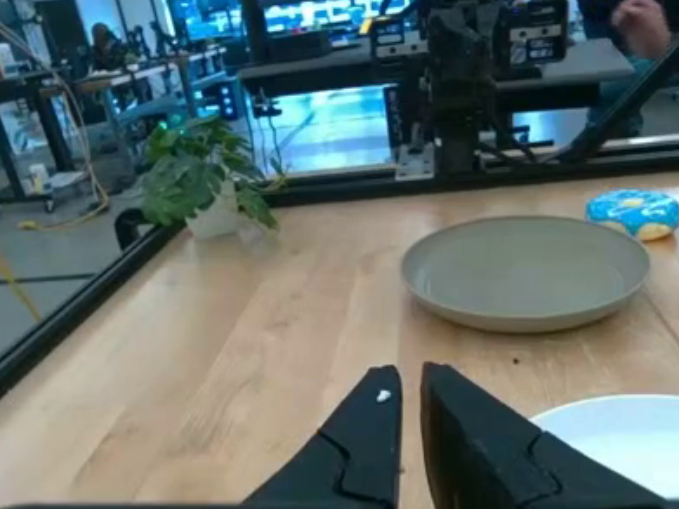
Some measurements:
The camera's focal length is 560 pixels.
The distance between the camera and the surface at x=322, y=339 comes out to 433 mm.
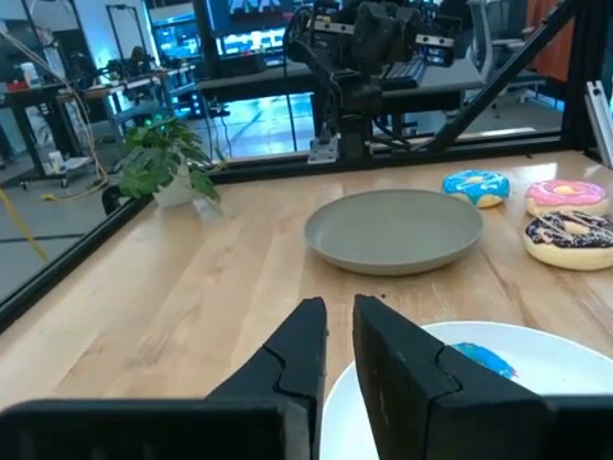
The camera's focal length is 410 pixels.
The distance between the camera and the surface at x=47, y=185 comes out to 3710 mm.
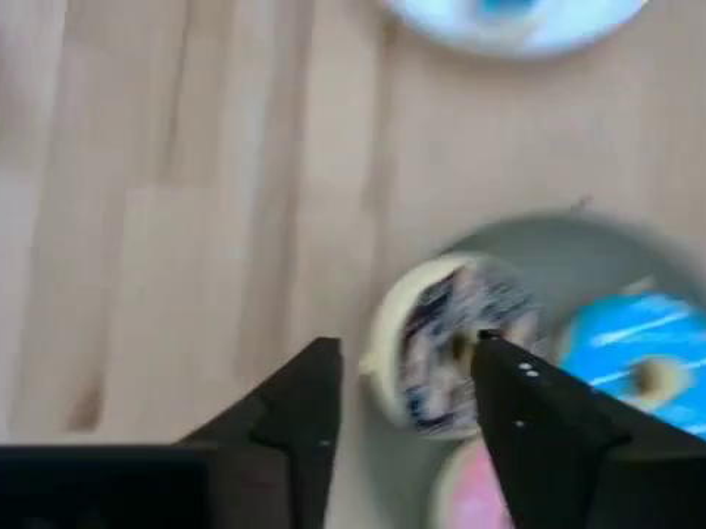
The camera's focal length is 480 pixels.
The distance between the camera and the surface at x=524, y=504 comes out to 78 mm.
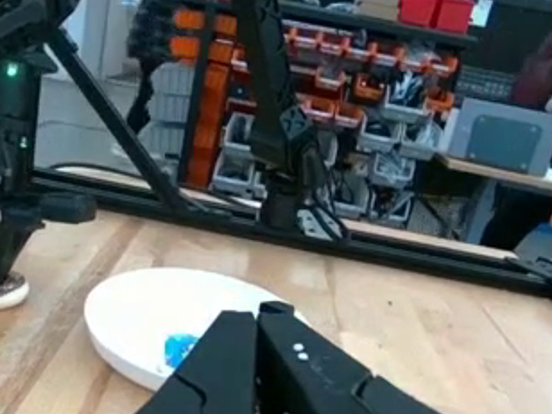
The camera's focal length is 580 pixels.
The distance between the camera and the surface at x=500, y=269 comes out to 801 mm.
